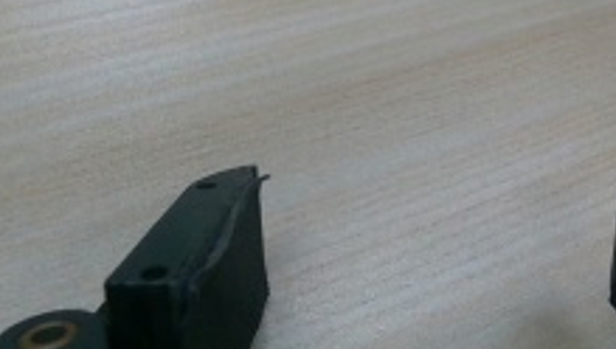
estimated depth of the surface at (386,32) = 0.15m.
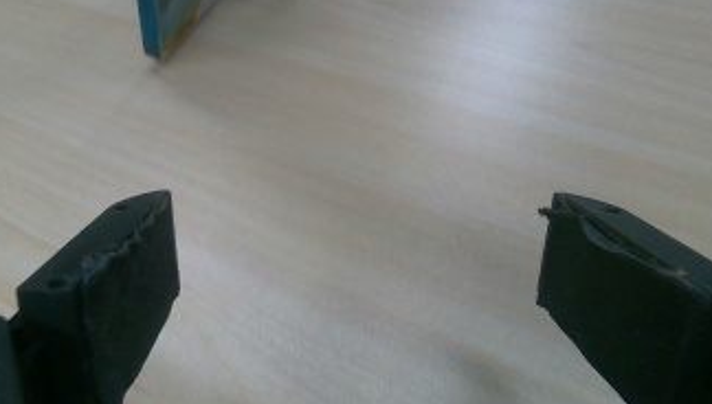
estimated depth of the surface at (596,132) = 0.18m.
